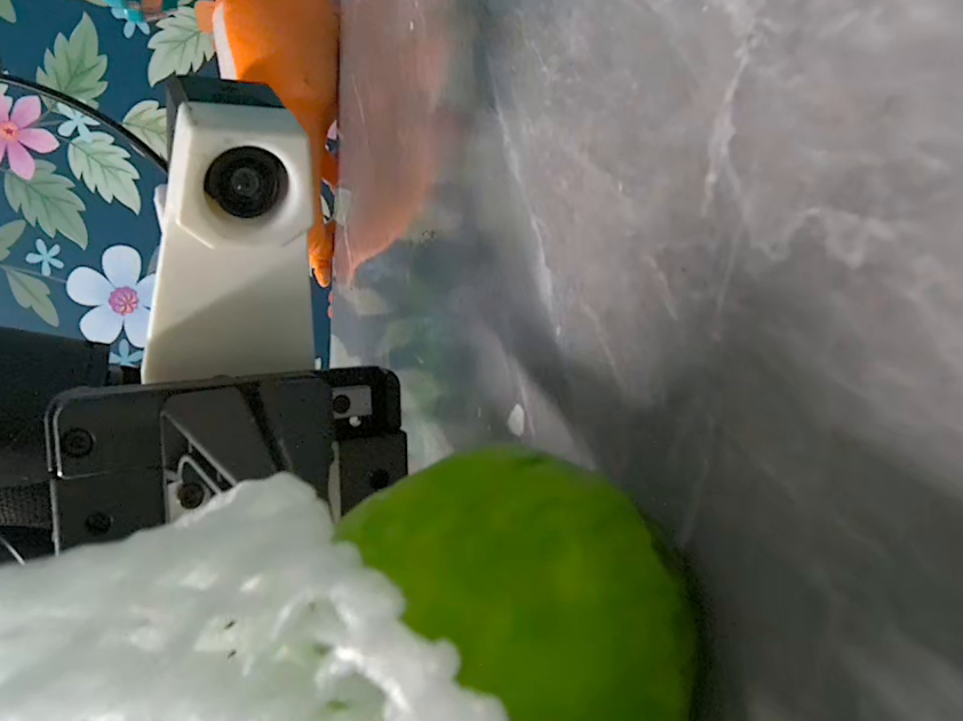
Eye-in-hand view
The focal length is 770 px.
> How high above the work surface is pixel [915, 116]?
0.0 centimeters
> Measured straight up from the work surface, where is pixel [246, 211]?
7.3 centimeters
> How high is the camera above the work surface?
7.5 centimeters
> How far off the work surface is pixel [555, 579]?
3.1 centimeters
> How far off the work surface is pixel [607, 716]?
2.7 centimeters
